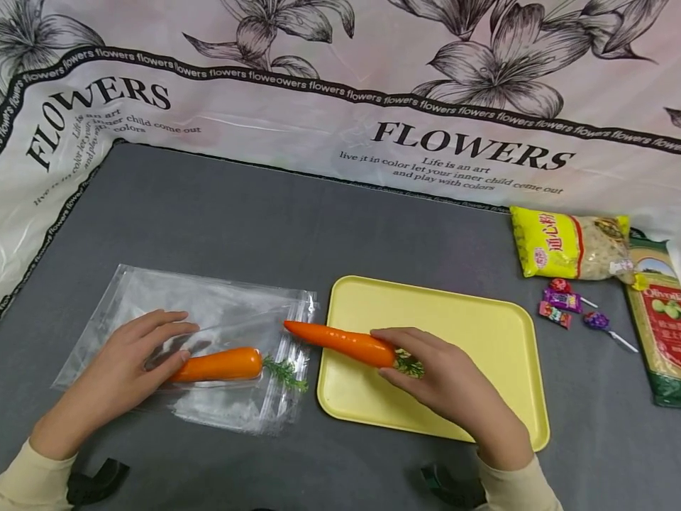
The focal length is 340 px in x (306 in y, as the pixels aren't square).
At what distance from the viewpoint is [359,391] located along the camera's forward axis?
1.549 ft

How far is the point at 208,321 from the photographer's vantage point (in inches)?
17.84

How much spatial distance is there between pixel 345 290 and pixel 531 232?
340 mm

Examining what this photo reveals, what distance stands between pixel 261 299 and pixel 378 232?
240 millimetres

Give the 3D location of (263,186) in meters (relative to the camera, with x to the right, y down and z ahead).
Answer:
(-0.141, -0.139, 0.616)

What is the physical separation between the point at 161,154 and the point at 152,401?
0.47m

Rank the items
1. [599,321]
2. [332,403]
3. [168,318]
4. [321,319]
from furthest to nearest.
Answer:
[599,321] > [321,319] > [332,403] > [168,318]

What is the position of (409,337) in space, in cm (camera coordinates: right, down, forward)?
(7.7, 10.4, 41.1)

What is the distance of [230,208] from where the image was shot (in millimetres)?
572

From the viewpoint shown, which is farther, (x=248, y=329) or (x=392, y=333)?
(x=248, y=329)

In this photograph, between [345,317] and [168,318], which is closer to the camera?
[168,318]

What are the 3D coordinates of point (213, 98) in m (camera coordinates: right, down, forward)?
(-0.195, -0.267, 0.508)

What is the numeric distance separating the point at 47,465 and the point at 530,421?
0.56m

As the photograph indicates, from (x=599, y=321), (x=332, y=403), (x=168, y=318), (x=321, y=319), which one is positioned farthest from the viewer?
(x=599, y=321)

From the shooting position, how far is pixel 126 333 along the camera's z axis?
35.6 centimetres

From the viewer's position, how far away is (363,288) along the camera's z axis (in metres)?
0.53

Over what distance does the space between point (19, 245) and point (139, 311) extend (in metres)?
0.18

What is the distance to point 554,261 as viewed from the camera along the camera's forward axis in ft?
1.97

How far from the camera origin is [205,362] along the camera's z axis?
42.7 centimetres

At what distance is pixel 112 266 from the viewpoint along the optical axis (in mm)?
482

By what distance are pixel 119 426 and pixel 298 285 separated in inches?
12.16

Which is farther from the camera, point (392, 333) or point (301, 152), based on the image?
point (301, 152)

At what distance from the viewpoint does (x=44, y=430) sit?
286mm
